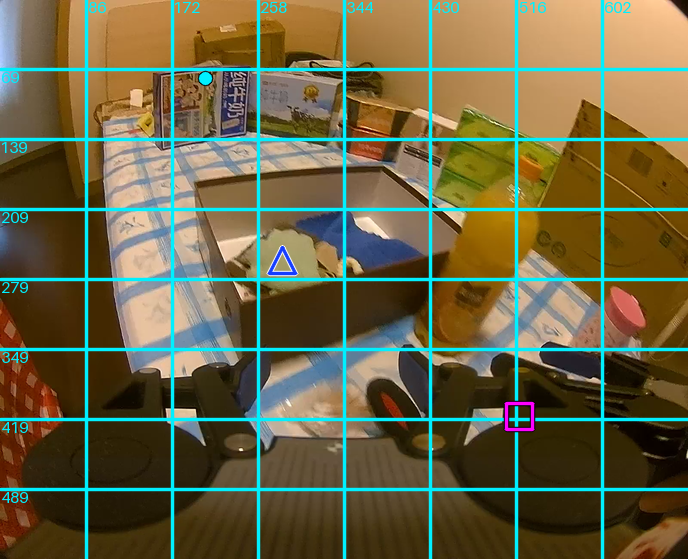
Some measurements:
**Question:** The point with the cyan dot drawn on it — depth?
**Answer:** It's about 71.6 cm away.

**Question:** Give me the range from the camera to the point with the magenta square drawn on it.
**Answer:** About 6.4 cm.

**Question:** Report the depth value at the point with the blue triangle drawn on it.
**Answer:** It's roughly 42.0 cm from the lens.

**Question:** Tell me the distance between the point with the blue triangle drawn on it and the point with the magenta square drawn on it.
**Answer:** roughly 37.8 cm

